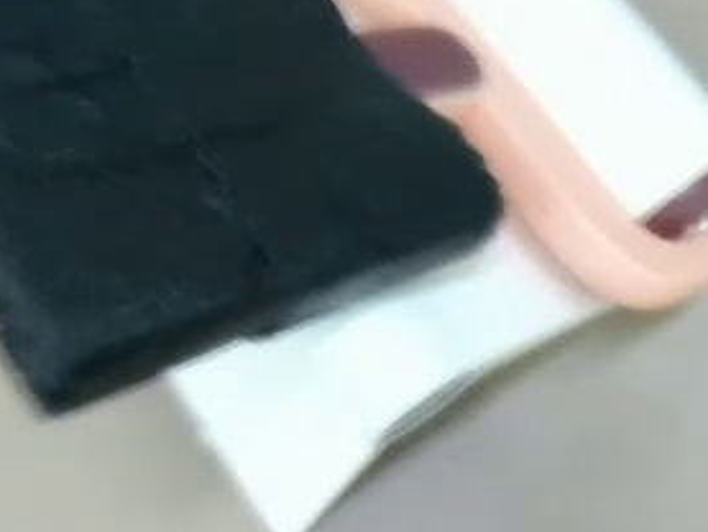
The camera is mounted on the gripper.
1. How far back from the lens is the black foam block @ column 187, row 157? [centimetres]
14.5 cm.
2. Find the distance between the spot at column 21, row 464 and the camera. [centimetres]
27.9 cm.
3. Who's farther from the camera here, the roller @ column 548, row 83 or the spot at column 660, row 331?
The spot at column 660, row 331.
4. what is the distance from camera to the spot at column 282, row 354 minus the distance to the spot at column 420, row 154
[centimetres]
5.4 cm.
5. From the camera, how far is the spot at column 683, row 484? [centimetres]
23.4 cm.
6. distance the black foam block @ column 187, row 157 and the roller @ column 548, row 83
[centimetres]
9.4 cm.
